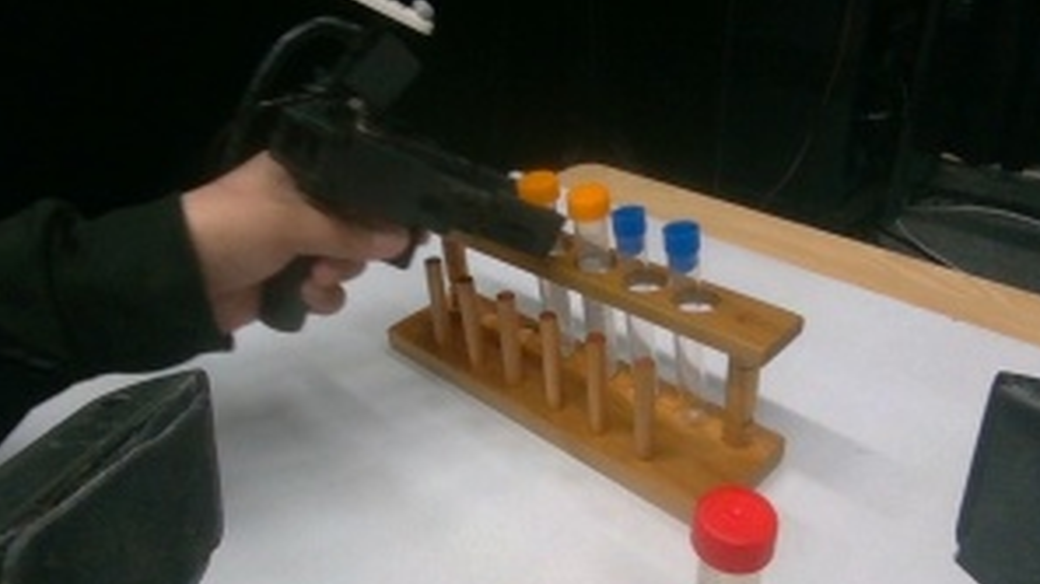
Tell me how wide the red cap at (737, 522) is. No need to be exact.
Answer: 2 centimeters.
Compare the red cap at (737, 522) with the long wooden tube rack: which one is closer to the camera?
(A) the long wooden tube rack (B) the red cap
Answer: (B)
